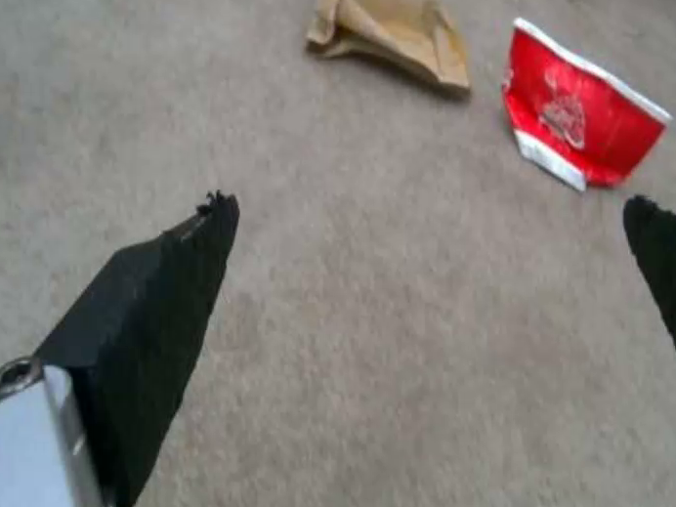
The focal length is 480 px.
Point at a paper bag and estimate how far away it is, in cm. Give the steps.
Position in the image: (365, 16)
Edge pixels: (316, 7), (464, 49)
Span in pixels = sqrt((464 - 316)^2 + (49 - 7)^2) = 154 px
Actual span: about 16.4 cm
Distance = focal length * actual span / span in pixels = 480 * 16.4 / 154 = 51.1 cm
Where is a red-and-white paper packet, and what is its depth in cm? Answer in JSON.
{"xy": [584, 126], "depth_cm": 47.3}
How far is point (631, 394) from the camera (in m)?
0.33
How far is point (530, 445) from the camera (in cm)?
29.0
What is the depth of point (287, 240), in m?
0.35
